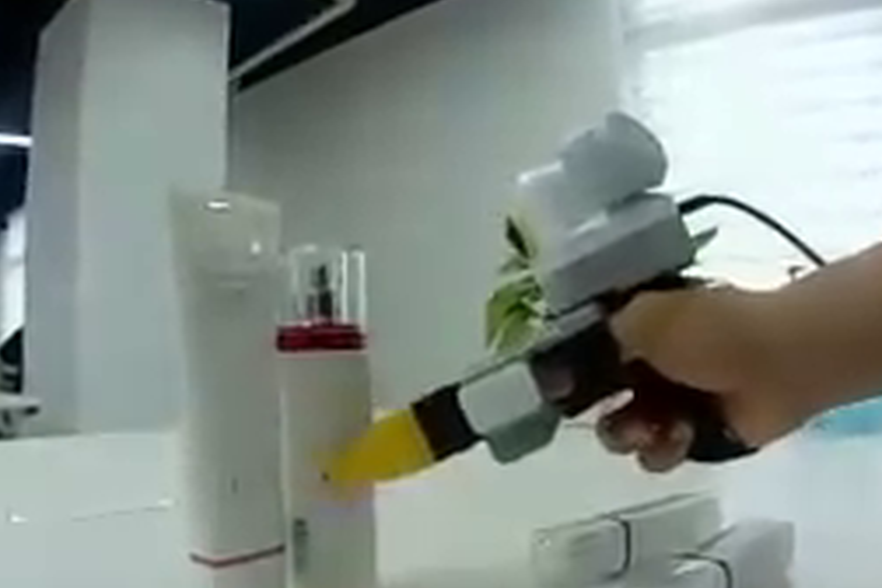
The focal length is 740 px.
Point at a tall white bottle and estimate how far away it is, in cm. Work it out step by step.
Position in the image: (222, 236)
Opposite edges: (184, 416), (278, 414)
Size in the image = √((278 - 184)² + (416 - 414)²) = 94 px
Real size ≈ 3.9 cm
Distance from the camera = focal length × real size / size in the image = 740 × 3.9 / 94 = 30.7 cm
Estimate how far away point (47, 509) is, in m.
0.524
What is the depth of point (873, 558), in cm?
30.7
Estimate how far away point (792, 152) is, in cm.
216.3
